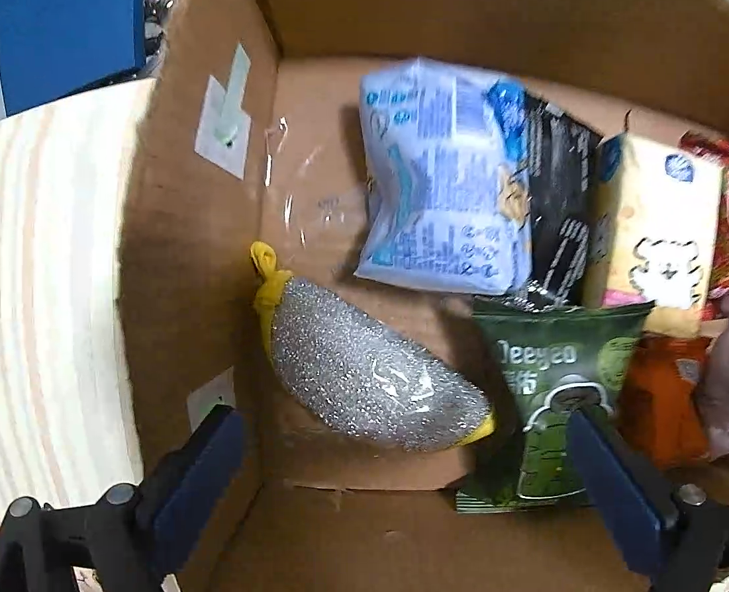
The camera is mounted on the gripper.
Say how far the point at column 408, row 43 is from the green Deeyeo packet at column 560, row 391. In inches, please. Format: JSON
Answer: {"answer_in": 6.9}
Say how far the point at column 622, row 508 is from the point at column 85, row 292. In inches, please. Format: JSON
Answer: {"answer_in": 11.0}
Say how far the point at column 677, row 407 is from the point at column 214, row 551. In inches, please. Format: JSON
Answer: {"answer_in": 8.8}
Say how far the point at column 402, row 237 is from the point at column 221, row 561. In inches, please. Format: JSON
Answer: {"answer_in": 6.0}
